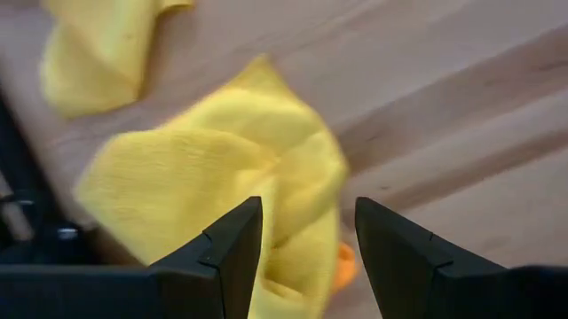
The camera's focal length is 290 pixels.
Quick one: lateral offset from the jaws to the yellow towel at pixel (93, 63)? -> 15.7 cm left
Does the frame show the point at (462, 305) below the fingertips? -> yes
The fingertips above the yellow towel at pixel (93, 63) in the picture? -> no
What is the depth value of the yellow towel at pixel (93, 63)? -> 21.7 cm
